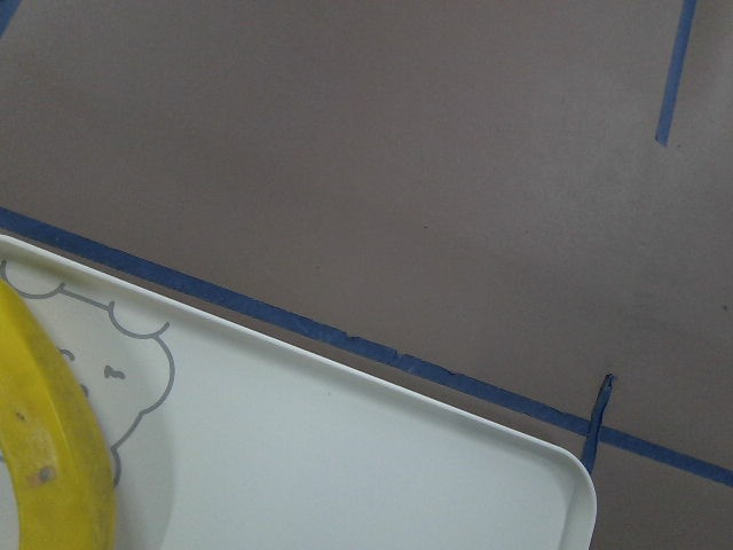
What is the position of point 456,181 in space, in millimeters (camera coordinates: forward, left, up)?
(333, -56, 60)

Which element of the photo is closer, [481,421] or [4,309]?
[4,309]

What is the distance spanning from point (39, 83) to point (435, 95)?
226 mm

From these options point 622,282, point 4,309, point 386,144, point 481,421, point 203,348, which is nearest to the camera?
point 4,309

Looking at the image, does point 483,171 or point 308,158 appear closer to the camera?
point 308,158

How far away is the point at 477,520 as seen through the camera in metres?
0.30

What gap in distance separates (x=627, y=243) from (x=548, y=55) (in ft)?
0.45

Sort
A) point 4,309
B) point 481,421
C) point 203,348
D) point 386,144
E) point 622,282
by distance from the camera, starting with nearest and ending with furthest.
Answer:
point 4,309 → point 203,348 → point 481,421 → point 386,144 → point 622,282

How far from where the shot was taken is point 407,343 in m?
0.31

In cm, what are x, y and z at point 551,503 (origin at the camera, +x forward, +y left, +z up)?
(31.4, -10.9, -13.3)

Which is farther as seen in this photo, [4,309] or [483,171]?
[483,171]

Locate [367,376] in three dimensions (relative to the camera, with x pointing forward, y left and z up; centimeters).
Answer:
(29.4, 0.0, -5.4)

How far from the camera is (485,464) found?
308mm

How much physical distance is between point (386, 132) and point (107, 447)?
232 mm

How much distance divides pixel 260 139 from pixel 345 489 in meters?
0.20

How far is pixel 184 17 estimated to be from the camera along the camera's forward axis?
30.7 centimetres

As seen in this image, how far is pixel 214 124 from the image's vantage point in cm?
30.3

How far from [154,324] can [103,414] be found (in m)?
0.05

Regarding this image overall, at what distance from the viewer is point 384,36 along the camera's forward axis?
1.101 feet

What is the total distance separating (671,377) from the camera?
349 mm

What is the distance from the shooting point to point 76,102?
287 mm

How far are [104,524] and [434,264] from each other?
21.5cm

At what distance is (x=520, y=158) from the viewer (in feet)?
1.13
